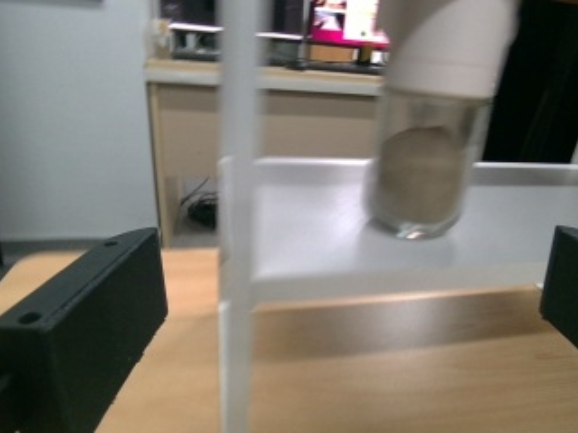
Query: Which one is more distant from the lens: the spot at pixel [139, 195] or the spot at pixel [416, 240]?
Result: That would be the spot at pixel [139, 195].
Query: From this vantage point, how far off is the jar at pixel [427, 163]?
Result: About 21.1 cm.
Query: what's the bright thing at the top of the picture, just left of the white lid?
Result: it's a lit-up screen with a lot of pink on it.
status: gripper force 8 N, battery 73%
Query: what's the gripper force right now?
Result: 8 N
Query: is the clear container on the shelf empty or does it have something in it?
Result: it's partly filled with something brownish-grey.
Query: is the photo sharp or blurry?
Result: pretty blurry
